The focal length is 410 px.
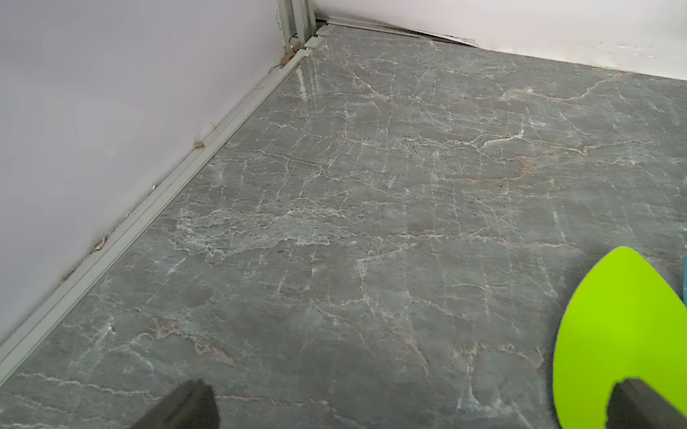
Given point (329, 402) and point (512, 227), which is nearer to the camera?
point (329, 402)

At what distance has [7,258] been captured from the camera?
11.04 inches

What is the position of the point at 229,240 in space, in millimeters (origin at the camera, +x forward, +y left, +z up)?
(265, 66, -13)

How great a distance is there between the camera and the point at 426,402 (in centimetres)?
19.2

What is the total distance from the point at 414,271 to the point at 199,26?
0.894 ft

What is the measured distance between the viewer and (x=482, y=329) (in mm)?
209

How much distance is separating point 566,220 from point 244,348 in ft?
0.651

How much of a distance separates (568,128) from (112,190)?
348 millimetres

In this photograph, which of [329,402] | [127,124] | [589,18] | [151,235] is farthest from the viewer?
[589,18]

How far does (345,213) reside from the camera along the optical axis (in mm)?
269

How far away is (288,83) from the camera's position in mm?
373

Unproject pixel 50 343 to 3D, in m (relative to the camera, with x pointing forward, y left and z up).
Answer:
(0.236, 0.142, -0.058)

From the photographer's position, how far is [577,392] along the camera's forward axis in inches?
7.09

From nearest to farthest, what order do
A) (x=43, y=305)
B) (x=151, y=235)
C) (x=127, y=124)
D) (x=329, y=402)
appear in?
(x=329, y=402) < (x=151, y=235) < (x=43, y=305) < (x=127, y=124)

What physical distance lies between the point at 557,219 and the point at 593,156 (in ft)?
0.233

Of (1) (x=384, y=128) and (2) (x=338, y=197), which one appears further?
(1) (x=384, y=128)

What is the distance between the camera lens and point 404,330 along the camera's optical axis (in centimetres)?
21.5

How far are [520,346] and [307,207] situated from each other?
0.148 metres

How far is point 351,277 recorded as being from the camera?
23.8 cm

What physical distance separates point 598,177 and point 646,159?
4.7 centimetres

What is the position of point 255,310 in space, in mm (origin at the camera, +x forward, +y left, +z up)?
(233, 44, -46)

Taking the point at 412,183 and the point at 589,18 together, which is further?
the point at 589,18

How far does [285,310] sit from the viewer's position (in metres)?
0.230
